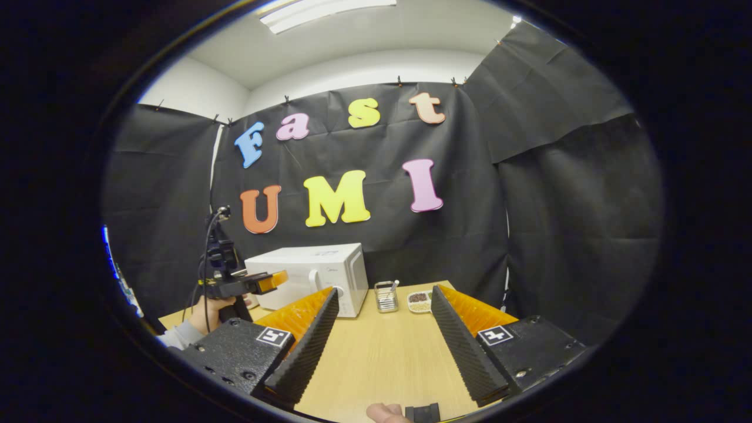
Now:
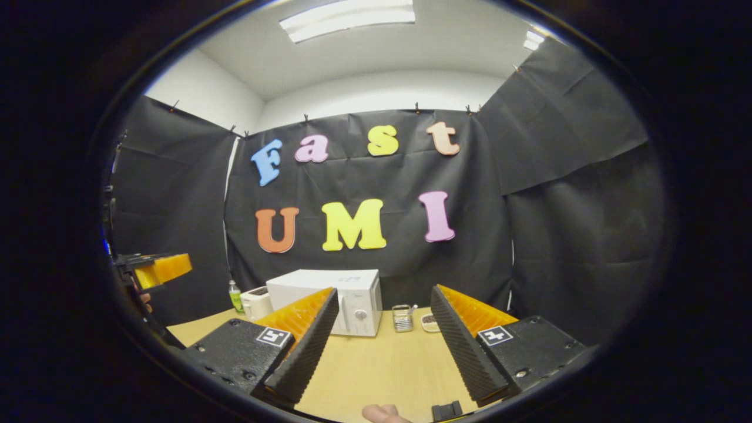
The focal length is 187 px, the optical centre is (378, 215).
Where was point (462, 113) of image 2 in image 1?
[447, 84]
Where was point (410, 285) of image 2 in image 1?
[398, 260]
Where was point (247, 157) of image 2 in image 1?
[231, 142]
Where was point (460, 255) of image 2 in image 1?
[450, 226]
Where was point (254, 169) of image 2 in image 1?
[238, 153]
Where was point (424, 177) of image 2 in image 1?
[408, 146]
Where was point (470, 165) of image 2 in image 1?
[457, 134]
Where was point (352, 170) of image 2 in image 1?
[333, 143]
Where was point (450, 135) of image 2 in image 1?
[434, 105]
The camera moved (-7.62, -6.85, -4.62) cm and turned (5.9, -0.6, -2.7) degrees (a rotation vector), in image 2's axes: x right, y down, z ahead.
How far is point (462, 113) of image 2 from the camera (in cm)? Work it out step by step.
Same point in image 1: (447, 84)
Lens distortion: too large to triangulate
Depth ≈ 108.4 cm
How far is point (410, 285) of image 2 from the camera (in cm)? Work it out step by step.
Same point in image 1: (398, 260)
Lens distortion: too large to triangulate
Depth ≈ 92.9 cm
